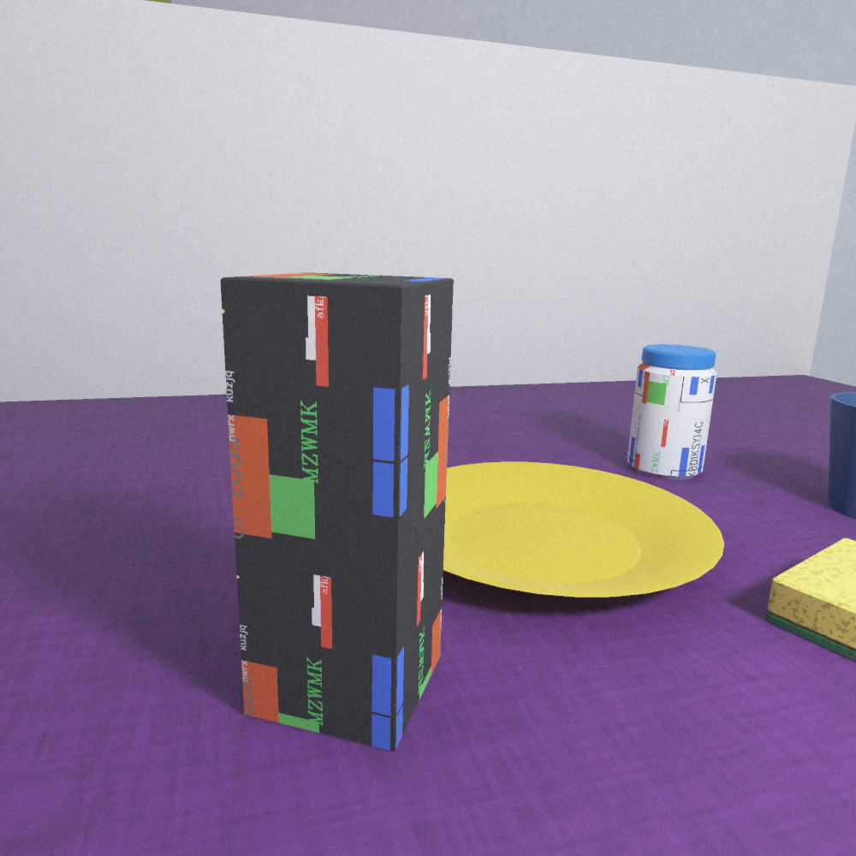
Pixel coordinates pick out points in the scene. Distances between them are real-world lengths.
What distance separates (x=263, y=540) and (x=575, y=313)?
2.845ft

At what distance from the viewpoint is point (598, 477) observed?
0.567 metres

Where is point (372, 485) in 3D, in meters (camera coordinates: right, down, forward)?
(-0.021, 0.022, 0.250)

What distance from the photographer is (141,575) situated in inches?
16.57

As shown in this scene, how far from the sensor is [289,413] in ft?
0.830

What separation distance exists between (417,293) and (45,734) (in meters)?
0.246

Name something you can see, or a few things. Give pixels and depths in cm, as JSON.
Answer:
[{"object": "box", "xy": [338, 494], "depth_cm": 25.6}, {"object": "plate", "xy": [572, 531], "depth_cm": 49.6}]

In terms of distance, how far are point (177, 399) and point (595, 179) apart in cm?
69.3

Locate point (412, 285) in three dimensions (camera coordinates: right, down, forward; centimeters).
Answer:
(-0.6, -5.2, 23.9)

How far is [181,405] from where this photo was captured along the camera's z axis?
0.861 meters

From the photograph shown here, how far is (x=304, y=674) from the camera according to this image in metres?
0.282

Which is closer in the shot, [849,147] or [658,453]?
[658,453]

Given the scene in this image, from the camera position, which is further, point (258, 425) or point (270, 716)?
point (270, 716)

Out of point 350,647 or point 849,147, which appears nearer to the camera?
point 350,647

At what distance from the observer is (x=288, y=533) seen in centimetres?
26.7

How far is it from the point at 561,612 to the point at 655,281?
0.822 meters

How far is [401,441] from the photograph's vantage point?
9.66 inches

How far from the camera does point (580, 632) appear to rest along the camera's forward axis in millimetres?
371
